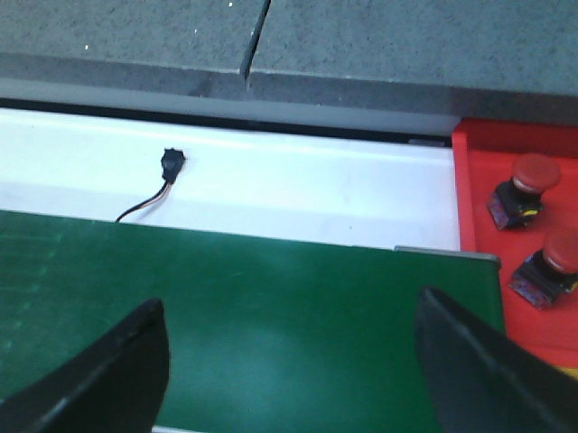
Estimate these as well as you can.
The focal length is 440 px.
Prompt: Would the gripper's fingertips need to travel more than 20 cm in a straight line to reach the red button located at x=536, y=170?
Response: Yes

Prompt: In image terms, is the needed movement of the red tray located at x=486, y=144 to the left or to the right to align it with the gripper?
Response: Left

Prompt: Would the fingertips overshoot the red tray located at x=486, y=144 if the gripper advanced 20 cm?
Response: No

